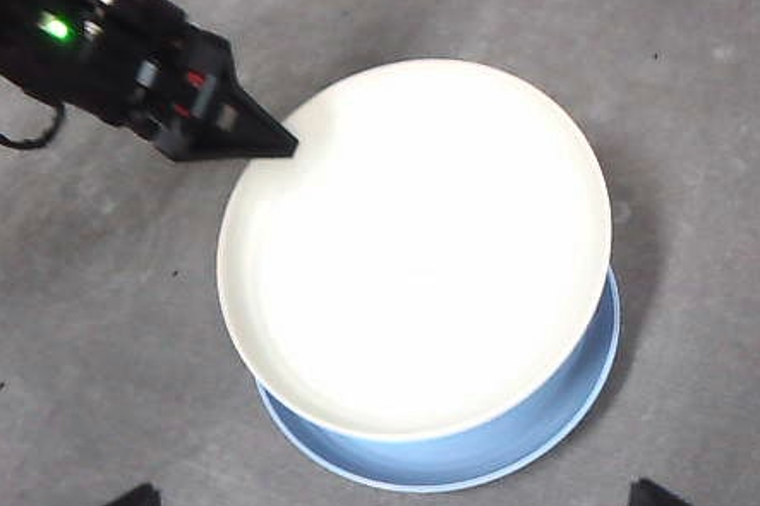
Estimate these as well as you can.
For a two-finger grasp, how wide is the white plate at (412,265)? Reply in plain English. I'd say 19.8 centimeters.
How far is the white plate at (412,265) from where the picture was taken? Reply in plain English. 40.2 centimeters from the camera.
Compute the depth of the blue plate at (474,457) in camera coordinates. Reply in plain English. Estimated at 39.2 centimeters.
